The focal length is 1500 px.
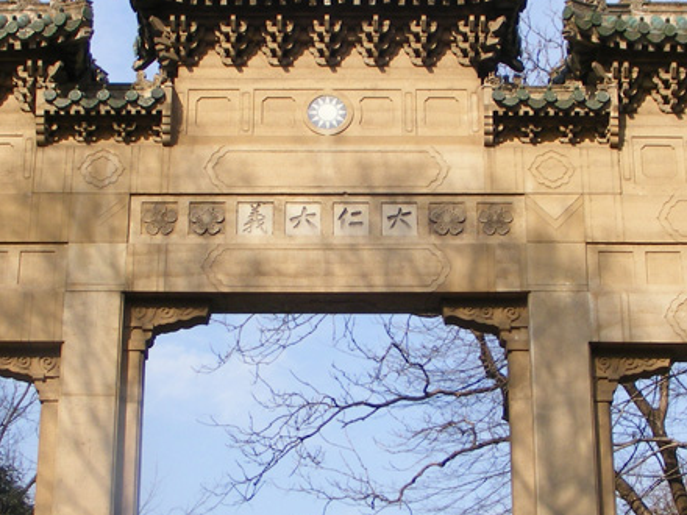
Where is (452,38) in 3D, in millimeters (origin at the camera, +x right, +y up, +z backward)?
(1134, 2291, -15787)

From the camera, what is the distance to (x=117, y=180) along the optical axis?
50.2 ft

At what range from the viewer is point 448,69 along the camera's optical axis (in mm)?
15838

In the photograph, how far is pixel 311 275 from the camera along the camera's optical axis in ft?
48.8

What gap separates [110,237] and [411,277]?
3046 mm

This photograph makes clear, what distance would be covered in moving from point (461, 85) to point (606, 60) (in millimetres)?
1529

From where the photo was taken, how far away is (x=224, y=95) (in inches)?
620

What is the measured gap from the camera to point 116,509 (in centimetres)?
1410

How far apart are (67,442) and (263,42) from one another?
4670mm

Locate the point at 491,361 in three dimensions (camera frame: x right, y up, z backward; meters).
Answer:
(2.00, -1.41, -20.28)

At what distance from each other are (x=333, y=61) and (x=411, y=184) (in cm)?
163

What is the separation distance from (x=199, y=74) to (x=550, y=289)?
14.2ft

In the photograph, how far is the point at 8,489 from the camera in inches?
875

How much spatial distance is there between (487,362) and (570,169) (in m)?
5.37

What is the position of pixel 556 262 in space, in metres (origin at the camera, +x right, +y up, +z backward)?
(2.12, -0.06, -14.93)

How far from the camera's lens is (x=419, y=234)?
15071 mm

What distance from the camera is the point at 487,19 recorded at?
51.3ft

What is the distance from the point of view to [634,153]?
51.2 ft
